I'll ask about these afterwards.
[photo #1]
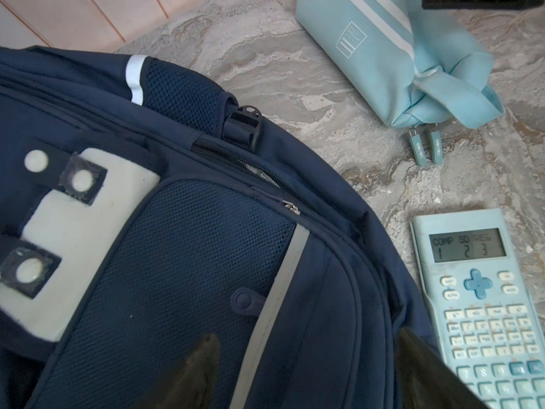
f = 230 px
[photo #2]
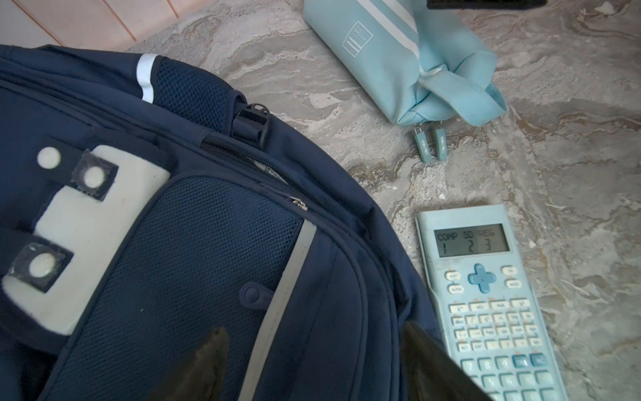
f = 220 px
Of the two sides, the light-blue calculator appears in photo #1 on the right.
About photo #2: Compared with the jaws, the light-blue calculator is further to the right in the image.
